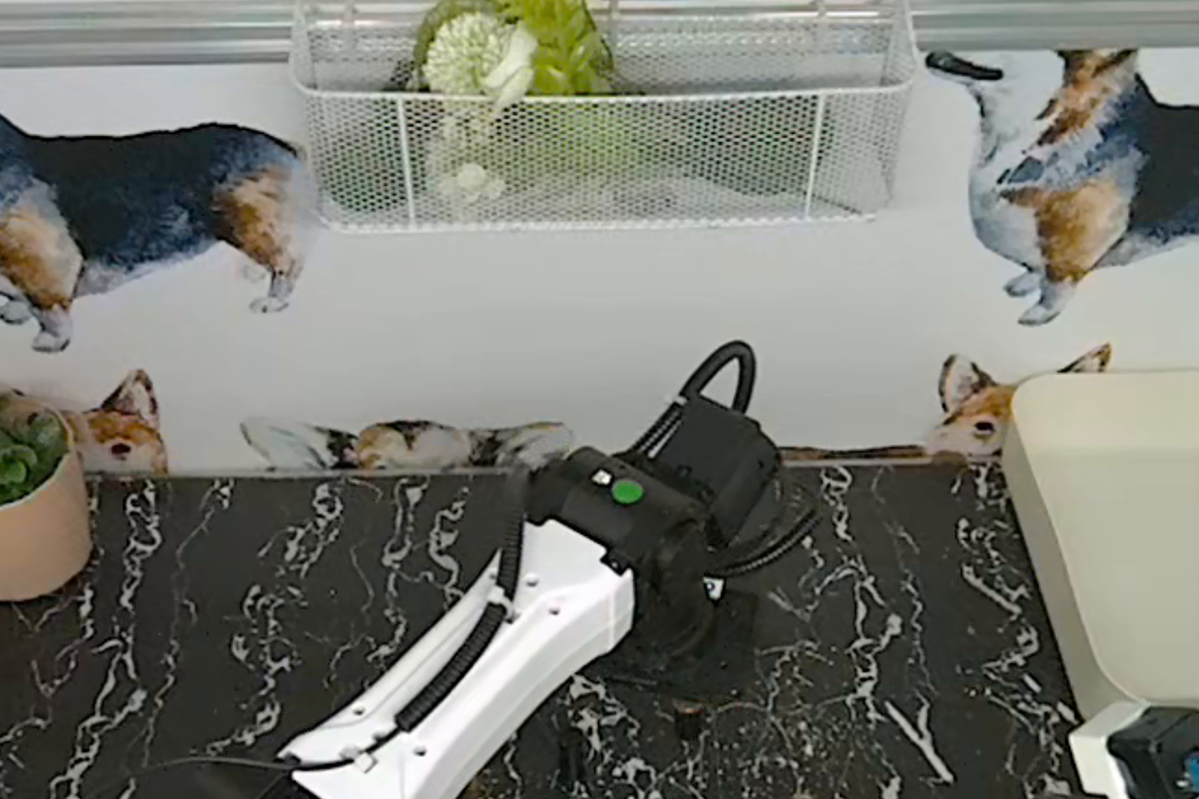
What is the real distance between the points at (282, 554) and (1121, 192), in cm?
73.7
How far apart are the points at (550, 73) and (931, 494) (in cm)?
56.0
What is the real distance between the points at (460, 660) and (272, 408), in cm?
68.3
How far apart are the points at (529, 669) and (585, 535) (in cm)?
7.3
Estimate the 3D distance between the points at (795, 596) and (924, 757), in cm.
17.7
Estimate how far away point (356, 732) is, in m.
0.58
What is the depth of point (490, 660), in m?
0.61
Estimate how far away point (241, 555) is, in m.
1.19
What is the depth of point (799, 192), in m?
0.92
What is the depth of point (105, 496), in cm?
123.1
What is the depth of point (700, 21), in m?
0.92
